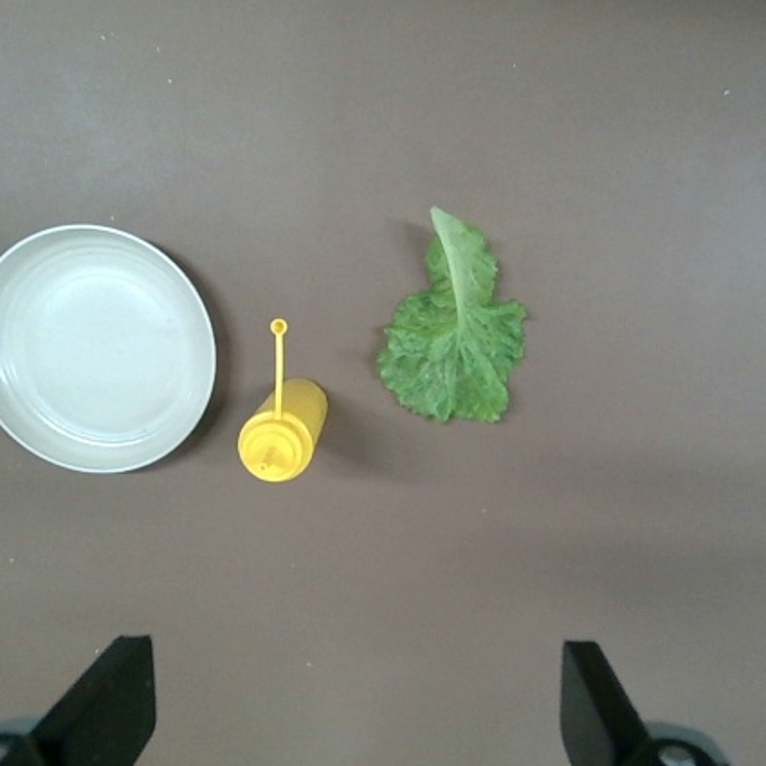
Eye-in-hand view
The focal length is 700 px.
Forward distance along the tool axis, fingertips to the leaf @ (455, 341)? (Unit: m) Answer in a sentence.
The axial distance from the jaws to the leaf @ (455, 341) is 0.400 meters.
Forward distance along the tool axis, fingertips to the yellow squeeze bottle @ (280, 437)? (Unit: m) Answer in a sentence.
The axial distance from the jaws to the yellow squeeze bottle @ (280, 437) is 0.276 meters.
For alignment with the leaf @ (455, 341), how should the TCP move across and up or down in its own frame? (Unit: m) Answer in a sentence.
It's 0.050 meters to the right and 0.063 meters up in the gripper's frame.
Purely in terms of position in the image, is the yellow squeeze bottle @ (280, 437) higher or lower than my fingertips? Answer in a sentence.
In the image, the yellow squeeze bottle @ (280, 437) appears higher than the fingertips.
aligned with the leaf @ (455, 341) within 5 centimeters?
no
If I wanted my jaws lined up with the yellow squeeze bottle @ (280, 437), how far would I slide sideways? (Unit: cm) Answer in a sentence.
The left/right displacement of the yellow squeeze bottle @ (280, 437) relative to the tool tip is 6.8 centimeters to the left.
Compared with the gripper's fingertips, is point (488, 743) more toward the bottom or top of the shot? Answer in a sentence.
Point (488, 743) is closer to the bottom edge than the gripper's fingertips.
